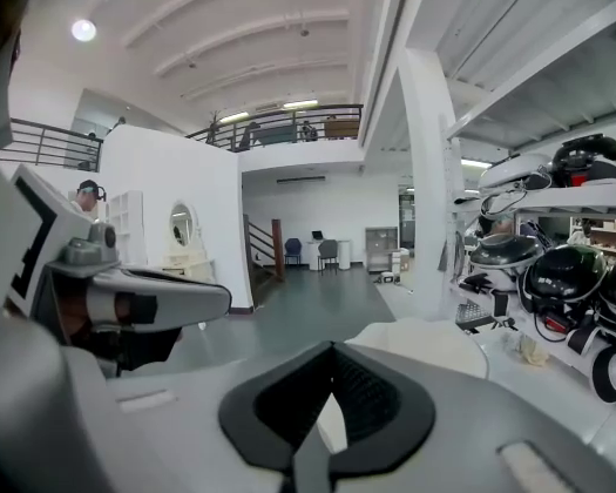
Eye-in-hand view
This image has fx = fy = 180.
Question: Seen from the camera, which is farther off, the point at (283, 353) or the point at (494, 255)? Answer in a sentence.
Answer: The point at (283, 353), it's more distant.

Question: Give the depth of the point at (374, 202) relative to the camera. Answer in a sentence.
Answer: It's roughly 4.21 meters from the lens.

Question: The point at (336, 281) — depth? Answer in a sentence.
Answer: That's 3.33 meters.

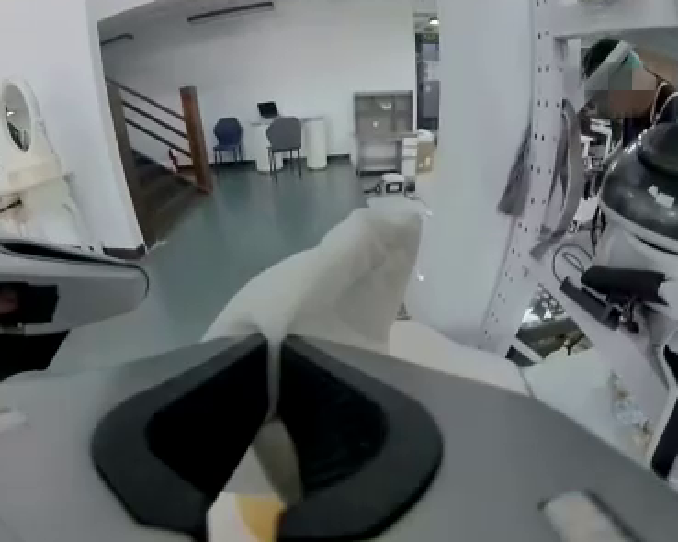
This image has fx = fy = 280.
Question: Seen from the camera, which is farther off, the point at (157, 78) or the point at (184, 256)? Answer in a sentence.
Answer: The point at (157, 78), it's more distant.

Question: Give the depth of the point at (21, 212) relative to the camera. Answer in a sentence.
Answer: It's roughly 1.06 meters from the lens.

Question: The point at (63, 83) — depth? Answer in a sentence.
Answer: That's 0.95 meters.

